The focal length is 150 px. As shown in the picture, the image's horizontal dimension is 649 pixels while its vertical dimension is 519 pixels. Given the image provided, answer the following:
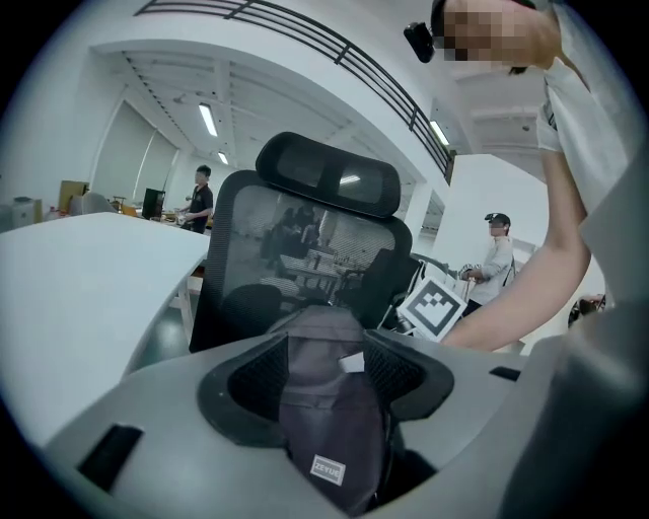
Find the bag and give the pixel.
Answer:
(330, 406)

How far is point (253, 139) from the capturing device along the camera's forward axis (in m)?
2.89

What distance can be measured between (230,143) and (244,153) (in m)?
0.74

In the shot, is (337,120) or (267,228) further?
(337,120)

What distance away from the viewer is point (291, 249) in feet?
1.17

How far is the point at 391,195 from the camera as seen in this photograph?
1.095 feet

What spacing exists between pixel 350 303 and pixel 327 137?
9.759 ft

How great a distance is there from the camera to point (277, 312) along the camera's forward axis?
366mm

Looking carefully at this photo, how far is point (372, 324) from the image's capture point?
0.41 metres

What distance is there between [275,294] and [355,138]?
2776 mm

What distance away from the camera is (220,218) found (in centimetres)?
32.0

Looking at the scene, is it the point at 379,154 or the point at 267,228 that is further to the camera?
the point at 379,154

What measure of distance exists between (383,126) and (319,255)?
2.08 metres

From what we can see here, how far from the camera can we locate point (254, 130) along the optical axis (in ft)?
8.16

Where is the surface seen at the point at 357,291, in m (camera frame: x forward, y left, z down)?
(0.395, -0.084, 0.086)

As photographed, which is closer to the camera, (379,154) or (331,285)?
(331,285)

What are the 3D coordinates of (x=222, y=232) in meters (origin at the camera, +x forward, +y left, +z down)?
(0.321, 0.244, -0.062)

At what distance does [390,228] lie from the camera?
383mm
